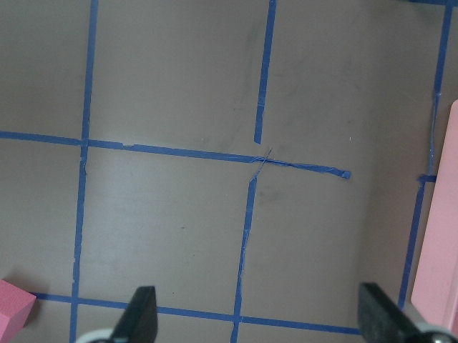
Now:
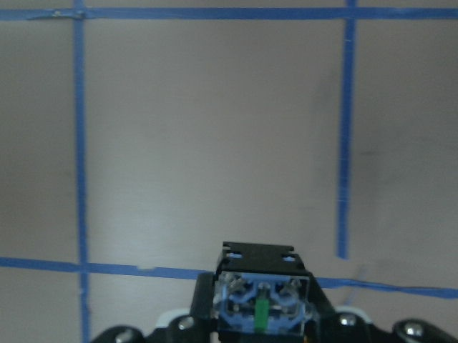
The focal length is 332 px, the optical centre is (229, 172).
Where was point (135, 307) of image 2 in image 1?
[119, 172]
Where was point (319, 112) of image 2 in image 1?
[248, 46]
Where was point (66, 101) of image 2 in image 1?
[81, 26]
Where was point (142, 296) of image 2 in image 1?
[124, 164]
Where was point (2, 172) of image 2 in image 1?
[31, 72]
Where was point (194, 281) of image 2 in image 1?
[159, 154]
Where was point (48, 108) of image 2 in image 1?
[68, 30]
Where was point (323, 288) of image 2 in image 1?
[243, 162]
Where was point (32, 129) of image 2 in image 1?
[55, 44]
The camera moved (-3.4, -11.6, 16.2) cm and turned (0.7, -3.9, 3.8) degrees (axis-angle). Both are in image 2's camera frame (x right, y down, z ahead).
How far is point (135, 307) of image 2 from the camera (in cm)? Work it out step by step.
Same point in image 1: (119, 172)
Lens distortion: small
With the camera's turn undone = (119, 172) rotated by (-0.7, 3.9, -3.8) degrees = (144, 182)
Parallax in y = 182 - 307 = -125 px
Pixels from centre = 182 - 172 = 10 px
Depth = (focal length * move down - pixels from centre * move ahead) / parallax = (332 * (-11.6) - 10 * 16.2) / (-125) = (-3851.2 - 162) / (-125) = -4013.2 / (-125) = 32.1 cm
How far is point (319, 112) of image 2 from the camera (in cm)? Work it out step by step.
Same point in image 1: (248, 46)
Lens distortion: small
With the camera's turn undone = (248, 46) rotated by (-0.7, 3.9, -3.8) degrees = (262, 48)
Parallax in y = 48 - 112 = -64 px
Pixels from centre = 48 - 172 = -124 px
Depth = (focal length * move down - pixels from centre * move ahead) / parallax = (332 * (-11.6) - (-124) * 16.2) / (-64) = (-3851.2 - (-2008.8)) / (-64) = -1842.4 / (-64) = 28.8 cm
